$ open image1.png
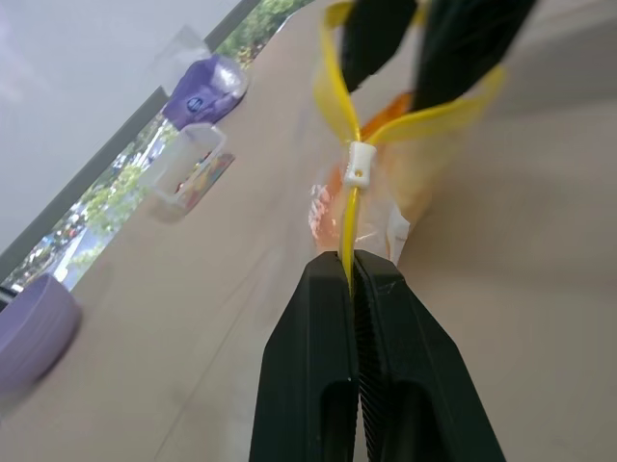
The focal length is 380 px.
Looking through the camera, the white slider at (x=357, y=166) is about 10 cm away.
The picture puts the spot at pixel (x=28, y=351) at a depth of 34 cm.
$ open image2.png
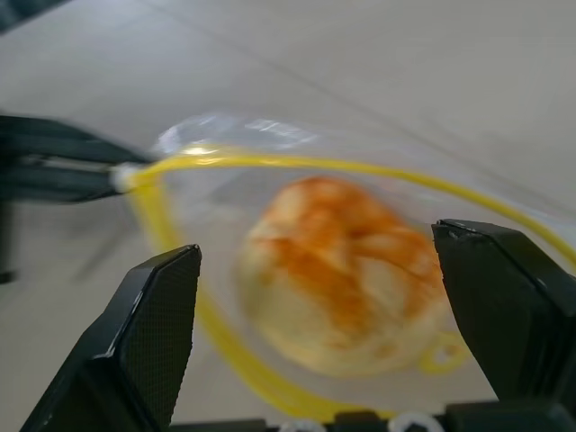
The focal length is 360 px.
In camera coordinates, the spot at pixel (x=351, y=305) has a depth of 10 cm.
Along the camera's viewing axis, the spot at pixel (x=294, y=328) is 11 cm out.
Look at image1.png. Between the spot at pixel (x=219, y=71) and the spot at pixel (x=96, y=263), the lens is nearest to the spot at pixel (x=96, y=263).
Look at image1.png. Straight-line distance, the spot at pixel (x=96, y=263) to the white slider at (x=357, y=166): 42 cm.
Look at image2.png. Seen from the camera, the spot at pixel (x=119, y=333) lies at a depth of 6 cm.
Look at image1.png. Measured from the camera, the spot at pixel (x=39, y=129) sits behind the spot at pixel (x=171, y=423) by 41 cm.
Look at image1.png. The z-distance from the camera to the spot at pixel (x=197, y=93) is 52 cm.
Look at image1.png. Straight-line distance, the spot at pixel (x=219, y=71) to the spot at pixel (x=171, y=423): 45 cm.
